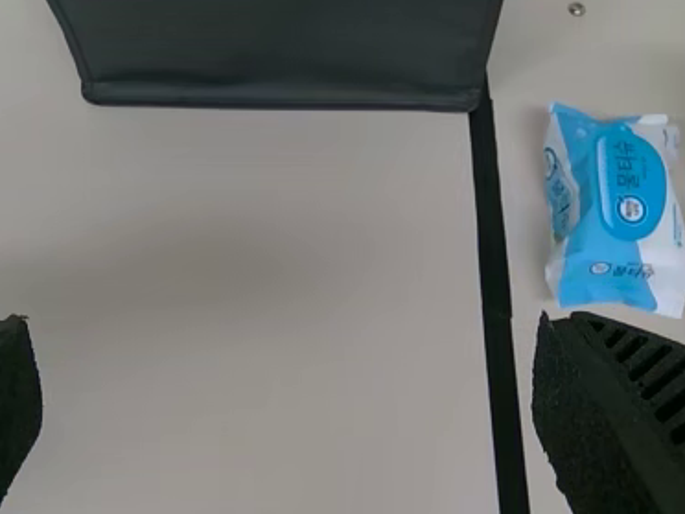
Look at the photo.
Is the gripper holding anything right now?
No, nothing

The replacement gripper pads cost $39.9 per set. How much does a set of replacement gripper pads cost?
A set of replacement gripper pads costs $39.9.

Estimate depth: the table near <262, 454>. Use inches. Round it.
17

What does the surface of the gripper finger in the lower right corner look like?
It is dark and rough-textured, with a row of parallel slots along it.

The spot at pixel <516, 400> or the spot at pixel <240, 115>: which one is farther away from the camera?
spot at pixel <240, 115>

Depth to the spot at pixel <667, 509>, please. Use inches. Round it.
3

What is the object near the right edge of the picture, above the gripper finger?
It is a soft plastic pack of wipes.

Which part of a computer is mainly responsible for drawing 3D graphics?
The graphics card (GPU)

